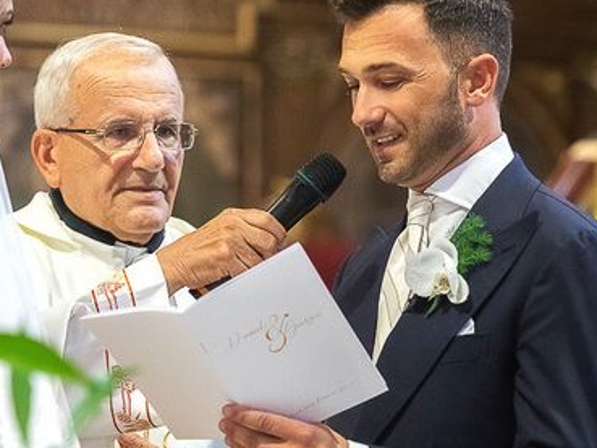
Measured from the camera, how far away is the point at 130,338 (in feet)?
9.42

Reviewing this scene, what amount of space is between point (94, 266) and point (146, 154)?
0.78ft

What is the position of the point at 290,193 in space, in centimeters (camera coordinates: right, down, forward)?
(-1, -5, 310)

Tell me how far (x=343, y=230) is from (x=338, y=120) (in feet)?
2.20

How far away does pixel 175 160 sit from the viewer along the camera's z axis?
360 cm

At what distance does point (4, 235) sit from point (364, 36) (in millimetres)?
723

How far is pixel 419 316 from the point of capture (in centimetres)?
302

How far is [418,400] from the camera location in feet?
9.77

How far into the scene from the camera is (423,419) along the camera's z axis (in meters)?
2.97

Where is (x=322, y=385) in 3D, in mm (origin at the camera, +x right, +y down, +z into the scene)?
(35, 237, 2805)

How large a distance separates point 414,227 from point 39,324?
657 millimetres

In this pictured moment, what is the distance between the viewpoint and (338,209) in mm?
11670

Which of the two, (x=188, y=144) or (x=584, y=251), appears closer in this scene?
(x=584, y=251)

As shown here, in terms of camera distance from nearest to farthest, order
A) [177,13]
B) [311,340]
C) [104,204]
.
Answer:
[311,340], [104,204], [177,13]

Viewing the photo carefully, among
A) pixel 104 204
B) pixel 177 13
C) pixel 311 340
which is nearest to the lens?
pixel 311 340

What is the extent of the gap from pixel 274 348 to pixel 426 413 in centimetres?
32

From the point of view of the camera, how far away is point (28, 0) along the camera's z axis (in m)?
10.6

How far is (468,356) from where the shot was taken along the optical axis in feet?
9.64

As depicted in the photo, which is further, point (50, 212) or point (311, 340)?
point (50, 212)

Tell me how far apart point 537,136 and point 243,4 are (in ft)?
6.83

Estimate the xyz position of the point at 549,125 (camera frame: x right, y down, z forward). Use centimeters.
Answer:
(156, -61, 1199)

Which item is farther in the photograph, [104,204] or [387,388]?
[104,204]

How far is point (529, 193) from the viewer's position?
3064mm
